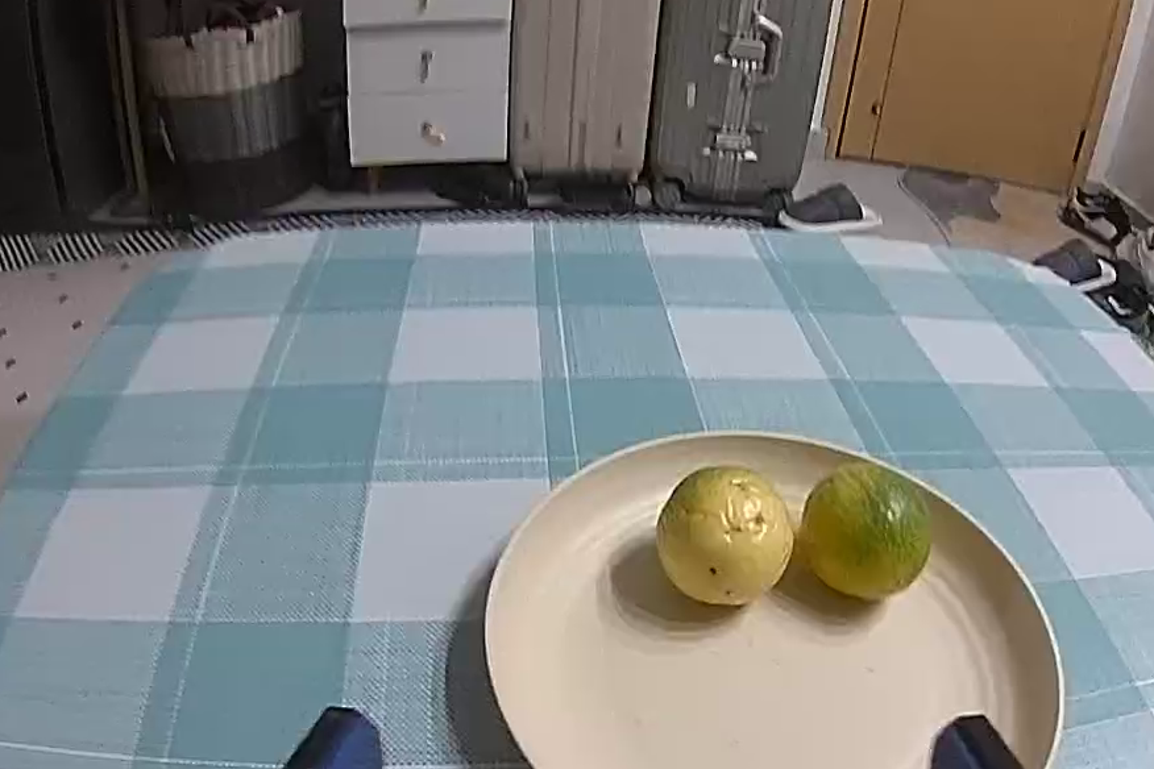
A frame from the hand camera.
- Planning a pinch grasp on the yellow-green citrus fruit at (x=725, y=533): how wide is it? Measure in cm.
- 4.6 centimeters
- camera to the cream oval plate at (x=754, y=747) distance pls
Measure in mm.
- 251 millimeters
